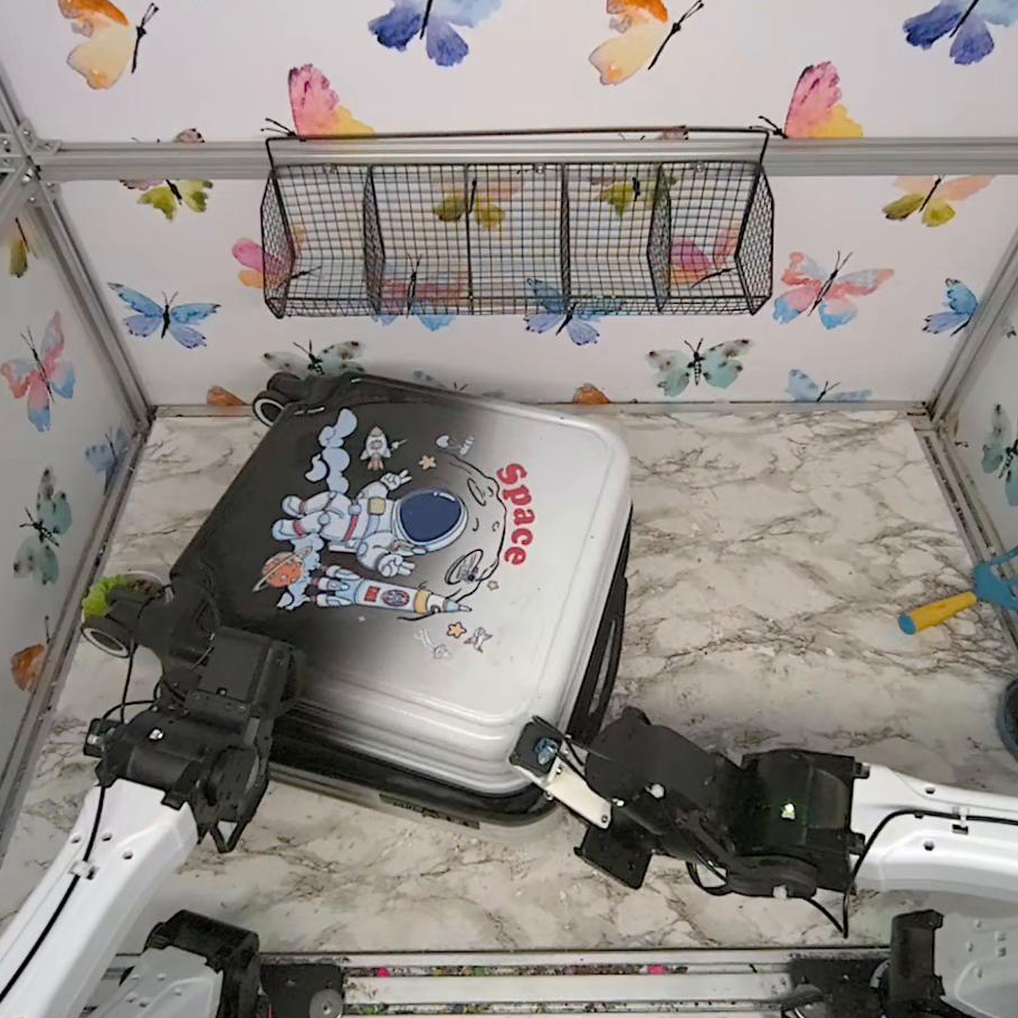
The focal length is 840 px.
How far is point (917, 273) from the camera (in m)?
1.10
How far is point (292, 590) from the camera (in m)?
0.77
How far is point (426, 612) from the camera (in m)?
0.75
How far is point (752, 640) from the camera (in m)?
0.99
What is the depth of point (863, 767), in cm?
52.7
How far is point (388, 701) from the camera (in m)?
0.71
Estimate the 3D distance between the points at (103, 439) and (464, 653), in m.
0.75
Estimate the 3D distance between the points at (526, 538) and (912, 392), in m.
0.76
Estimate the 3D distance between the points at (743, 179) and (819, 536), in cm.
45.7
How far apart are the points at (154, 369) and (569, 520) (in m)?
0.72
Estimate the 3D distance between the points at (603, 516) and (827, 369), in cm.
55.9
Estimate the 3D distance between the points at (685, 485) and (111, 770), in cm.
80.6
